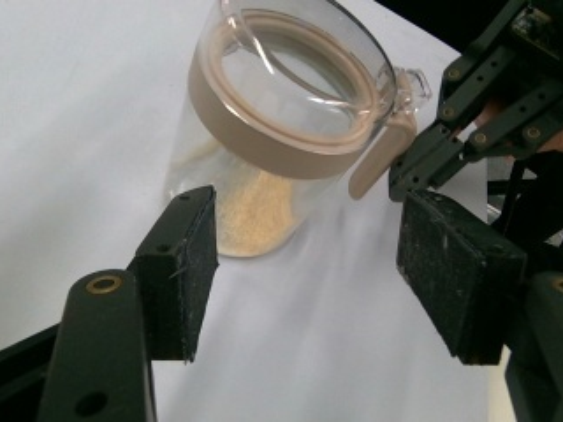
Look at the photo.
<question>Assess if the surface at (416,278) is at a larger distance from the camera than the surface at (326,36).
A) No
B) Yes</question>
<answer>A</answer>
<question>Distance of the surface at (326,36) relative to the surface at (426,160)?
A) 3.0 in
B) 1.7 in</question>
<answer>A</answer>
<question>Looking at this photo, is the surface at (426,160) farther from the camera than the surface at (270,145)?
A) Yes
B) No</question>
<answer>A</answer>
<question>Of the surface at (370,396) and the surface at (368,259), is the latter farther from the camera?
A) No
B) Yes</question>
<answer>B</answer>
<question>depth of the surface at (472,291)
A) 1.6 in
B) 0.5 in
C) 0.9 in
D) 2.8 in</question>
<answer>D</answer>
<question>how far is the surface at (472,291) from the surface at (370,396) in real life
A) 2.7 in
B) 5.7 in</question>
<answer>B</answer>
